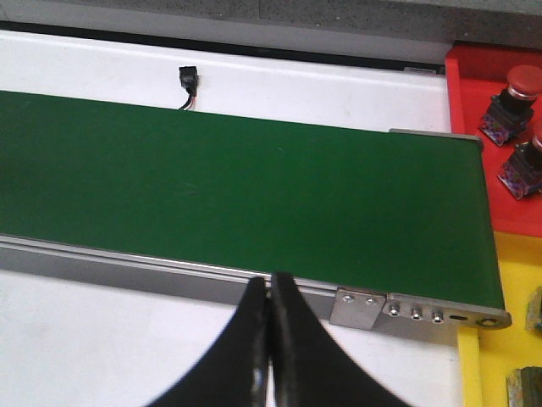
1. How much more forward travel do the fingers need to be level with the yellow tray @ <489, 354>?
Approx. 162 mm.
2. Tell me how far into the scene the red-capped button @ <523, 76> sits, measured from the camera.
Somewhere near 389 mm.
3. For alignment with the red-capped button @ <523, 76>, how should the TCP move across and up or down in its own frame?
Move the gripper 231 mm right and 36 mm up.
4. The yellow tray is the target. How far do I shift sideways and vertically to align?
Shift it 165 mm right and 157 mm down.
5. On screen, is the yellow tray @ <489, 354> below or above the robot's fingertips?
The yellow tray @ <489, 354> appears below the robot's fingertips in the camera image.
